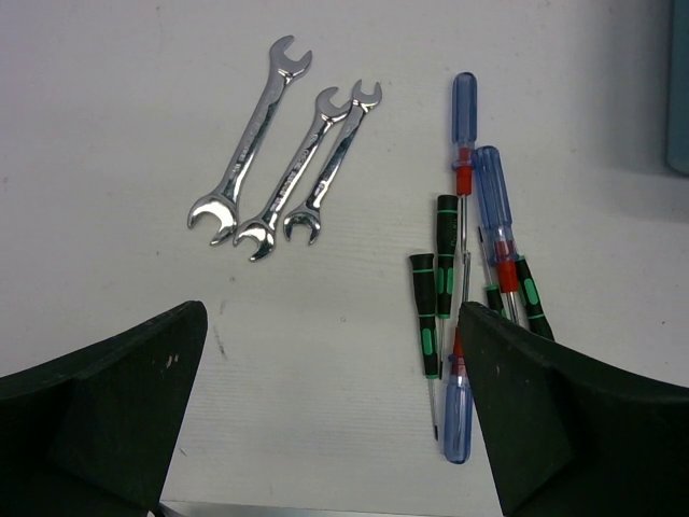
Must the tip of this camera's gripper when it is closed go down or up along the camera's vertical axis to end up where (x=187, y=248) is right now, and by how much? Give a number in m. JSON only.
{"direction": "up", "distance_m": 0.029}

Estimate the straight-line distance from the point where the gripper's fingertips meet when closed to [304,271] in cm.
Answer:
18.6

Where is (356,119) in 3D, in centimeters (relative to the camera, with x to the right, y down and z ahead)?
(0.8, -12.0, 34.7)

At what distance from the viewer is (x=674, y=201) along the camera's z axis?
36.2 centimetres

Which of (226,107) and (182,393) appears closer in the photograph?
(182,393)

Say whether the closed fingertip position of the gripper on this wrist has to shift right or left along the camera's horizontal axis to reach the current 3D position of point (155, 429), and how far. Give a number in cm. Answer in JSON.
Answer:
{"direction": "left", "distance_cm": 4.5}

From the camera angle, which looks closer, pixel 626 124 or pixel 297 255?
pixel 297 255

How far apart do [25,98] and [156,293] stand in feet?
0.616

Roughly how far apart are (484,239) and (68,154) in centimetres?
33.9

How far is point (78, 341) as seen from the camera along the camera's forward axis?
1.033 feet

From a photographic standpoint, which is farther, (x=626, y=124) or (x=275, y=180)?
(x=626, y=124)

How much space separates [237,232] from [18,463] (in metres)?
0.272

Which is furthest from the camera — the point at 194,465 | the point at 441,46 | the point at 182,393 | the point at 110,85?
the point at 441,46

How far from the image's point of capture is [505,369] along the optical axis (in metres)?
0.106

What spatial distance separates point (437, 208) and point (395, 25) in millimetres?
165

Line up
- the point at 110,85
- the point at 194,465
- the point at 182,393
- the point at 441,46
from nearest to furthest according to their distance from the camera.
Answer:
the point at 182,393
the point at 194,465
the point at 110,85
the point at 441,46

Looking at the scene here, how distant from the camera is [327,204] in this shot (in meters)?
0.340

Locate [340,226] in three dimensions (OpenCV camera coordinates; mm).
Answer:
(-5, -30, 339)

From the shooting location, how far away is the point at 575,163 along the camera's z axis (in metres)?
0.359

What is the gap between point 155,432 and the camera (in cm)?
11.1

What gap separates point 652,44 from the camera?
14.82 inches

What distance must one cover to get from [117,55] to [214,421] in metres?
0.302

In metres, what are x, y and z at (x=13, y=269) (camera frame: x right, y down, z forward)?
(-0.254, 0.004, 0.316)

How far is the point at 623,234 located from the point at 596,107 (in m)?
0.114

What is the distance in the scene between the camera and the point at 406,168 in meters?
0.347

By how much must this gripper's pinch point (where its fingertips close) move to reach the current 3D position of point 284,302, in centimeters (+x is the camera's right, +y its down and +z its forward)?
(-4.3, 1.3, 18.0)

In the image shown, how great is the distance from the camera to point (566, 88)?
14.39 inches
